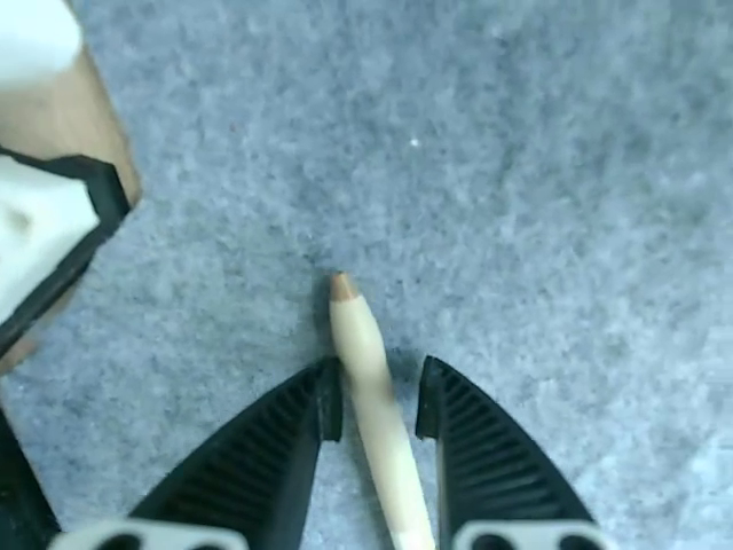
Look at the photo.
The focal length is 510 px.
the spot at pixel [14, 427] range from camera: 12.9 cm
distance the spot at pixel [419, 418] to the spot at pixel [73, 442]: 8.8 cm
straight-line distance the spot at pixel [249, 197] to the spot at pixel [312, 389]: 4.3 cm
